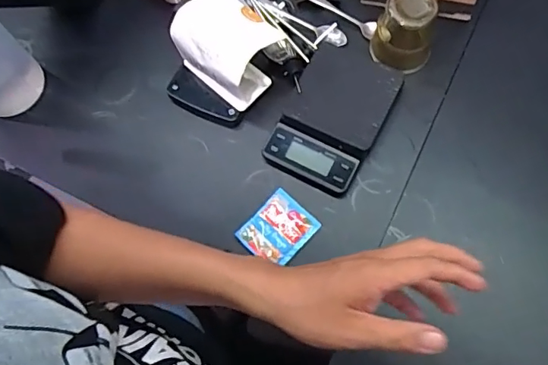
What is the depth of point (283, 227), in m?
0.664
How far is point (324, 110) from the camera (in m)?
0.701
